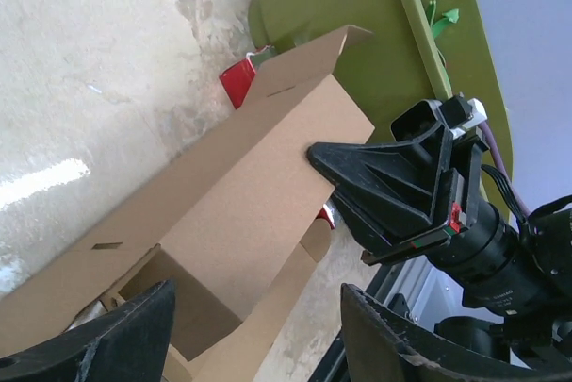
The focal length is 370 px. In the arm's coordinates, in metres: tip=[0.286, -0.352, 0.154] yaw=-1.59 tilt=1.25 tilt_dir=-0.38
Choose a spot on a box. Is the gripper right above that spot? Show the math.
Box: at (219, 222)
Where the gripper would land: (223, 292)
Offset right in the image: about -0.001 m
Offset up in the image: about 0.033 m
Image right, in the arm's axes = (cos(yaw), sin(yaw)) = (cos(-1.59), sin(-1.59)) = (-0.019, -1.000)
Image up, in the arm's axes = (-sin(yaw), cos(yaw)) = (1.000, -0.019)
Move = offset right * image right + offset up * image up = -0.001 * (-0.019, -1.000) + 0.033 * (1.000, -0.019) = (0.033, 0.000) m
Goal = tip + move = (0.286, -0.352) + (0.033, 0.000) = (0.319, -0.352) m
Distance to move = sqrt(0.033^2 + 0.000^2) = 0.033 m
Lined up (within 0.02 m)? 0.033 >= 0.02, so no
